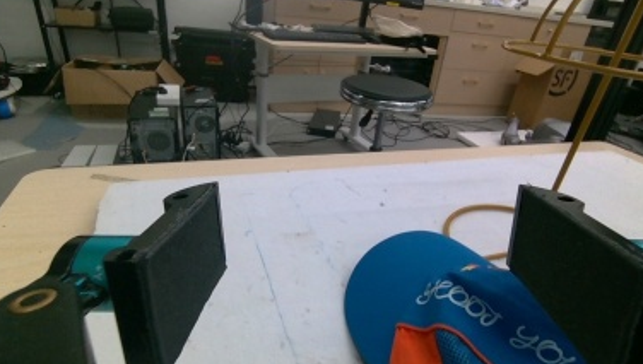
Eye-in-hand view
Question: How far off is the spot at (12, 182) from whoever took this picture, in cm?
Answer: 158.3 centimeters

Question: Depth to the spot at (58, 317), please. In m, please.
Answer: 0.054 meters

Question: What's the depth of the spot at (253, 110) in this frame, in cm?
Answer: 269.1 centimeters

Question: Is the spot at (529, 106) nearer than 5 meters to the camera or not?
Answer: yes

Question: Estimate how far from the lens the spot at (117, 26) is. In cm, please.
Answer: 245.0 centimeters

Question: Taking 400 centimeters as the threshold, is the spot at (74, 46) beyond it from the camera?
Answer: no

